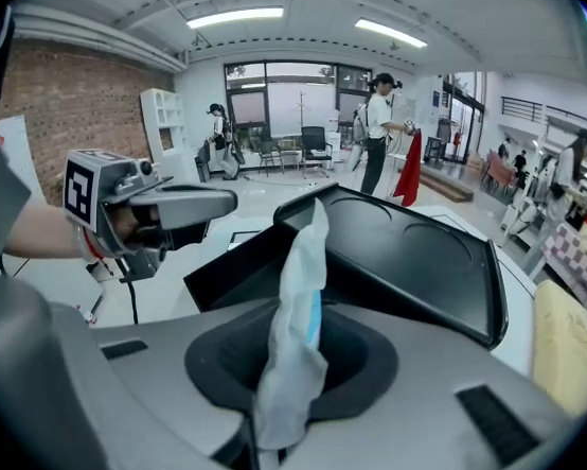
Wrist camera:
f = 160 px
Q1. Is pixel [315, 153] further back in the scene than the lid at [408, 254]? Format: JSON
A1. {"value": true}

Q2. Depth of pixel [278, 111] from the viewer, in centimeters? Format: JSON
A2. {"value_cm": 315.3}

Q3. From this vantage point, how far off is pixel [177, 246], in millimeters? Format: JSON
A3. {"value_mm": 172}

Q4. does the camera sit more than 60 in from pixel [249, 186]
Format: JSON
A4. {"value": true}

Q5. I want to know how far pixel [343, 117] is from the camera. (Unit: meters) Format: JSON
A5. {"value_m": 3.220}

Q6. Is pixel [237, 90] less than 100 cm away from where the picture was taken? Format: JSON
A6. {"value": false}

